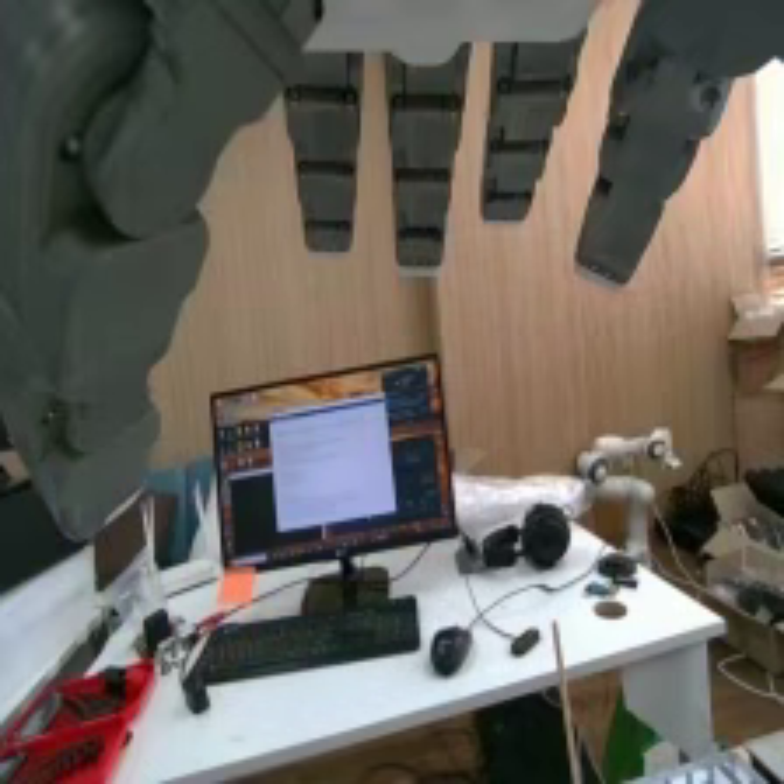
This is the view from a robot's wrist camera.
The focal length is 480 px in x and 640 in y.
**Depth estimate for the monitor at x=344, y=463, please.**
It's roughly 108 cm from the lens.

